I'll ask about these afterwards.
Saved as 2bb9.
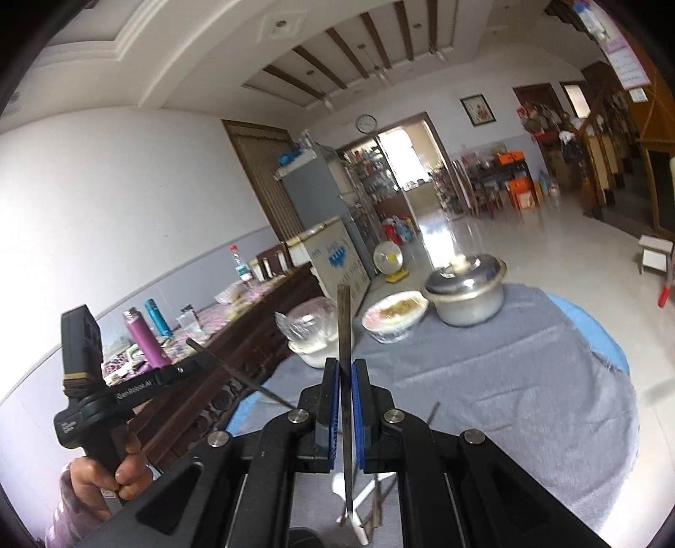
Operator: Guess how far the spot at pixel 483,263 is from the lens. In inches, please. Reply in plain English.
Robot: The distance between the lens and the spot at pixel 483,263 is 20.8 in.
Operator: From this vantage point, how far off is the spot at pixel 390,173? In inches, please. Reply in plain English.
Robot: Looking through the camera, the spot at pixel 390,173 is about 168.8 in away.
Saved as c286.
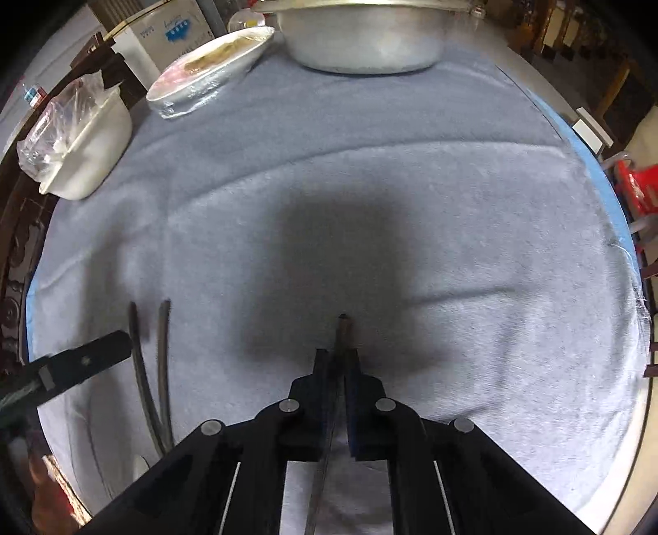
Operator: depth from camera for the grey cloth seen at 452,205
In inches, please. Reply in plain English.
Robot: The camera is separated from the grey cloth seen at 452,205 by 5.4 in.
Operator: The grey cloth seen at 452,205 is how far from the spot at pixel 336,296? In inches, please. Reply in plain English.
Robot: The straight-line distance between the spot at pixel 336,296 and the grey cloth seen at 452,205 is 3.6 in.
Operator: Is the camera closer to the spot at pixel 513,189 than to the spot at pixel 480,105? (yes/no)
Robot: Yes.
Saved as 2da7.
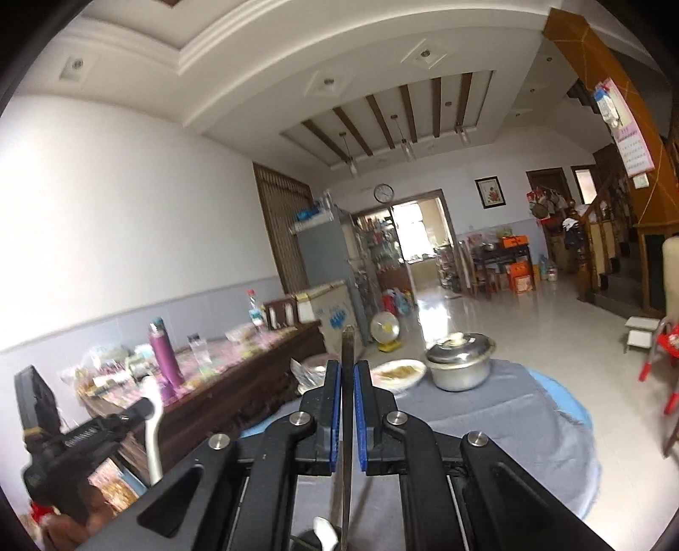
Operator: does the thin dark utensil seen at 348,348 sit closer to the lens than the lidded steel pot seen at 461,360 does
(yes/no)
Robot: Yes.
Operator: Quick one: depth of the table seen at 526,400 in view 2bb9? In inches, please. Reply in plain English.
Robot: The image puts the table seen at 526,400 in view 2bb9 at a depth of 11.9 in.
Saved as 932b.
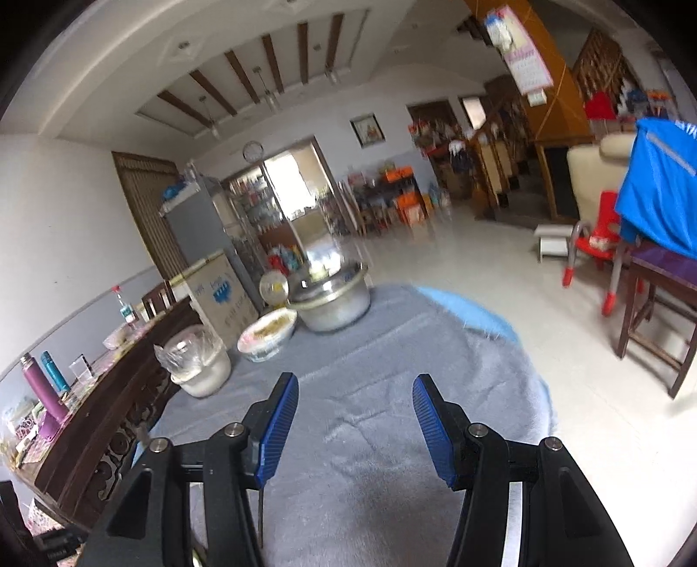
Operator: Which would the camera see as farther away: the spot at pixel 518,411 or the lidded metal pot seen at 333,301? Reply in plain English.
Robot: Of the two, the spot at pixel 518,411 and the lidded metal pot seen at 333,301, the farther is the lidded metal pot seen at 333,301.
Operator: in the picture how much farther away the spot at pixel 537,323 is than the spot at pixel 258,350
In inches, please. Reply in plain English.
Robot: The spot at pixel 537,323 sits deeper in the scene than the spot at pixel 258,350, by 20.0 in.
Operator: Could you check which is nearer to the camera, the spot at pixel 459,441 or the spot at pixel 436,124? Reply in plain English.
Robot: Out of the spot at pixel 459,441 and the spot at pixel 436,124, closest to the camera is the spot at pixel 459,441.
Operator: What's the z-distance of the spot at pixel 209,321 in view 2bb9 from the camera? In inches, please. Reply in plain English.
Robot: The distance between the lens and the spot at pixel 209,321 in view 2bb9 is 37.5 in.
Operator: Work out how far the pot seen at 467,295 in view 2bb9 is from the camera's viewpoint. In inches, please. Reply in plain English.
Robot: The pot seen at 467,295 in view 2bb9 is at a depth of 19.6 in.
